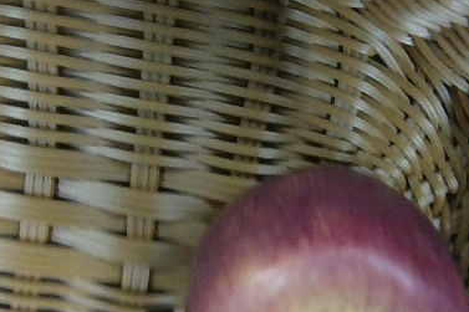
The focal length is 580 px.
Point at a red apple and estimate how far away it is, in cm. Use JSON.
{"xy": [329, 306], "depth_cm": 13.6}
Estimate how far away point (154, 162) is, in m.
0.18
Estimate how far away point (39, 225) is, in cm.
18.2
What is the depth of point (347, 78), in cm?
18.3
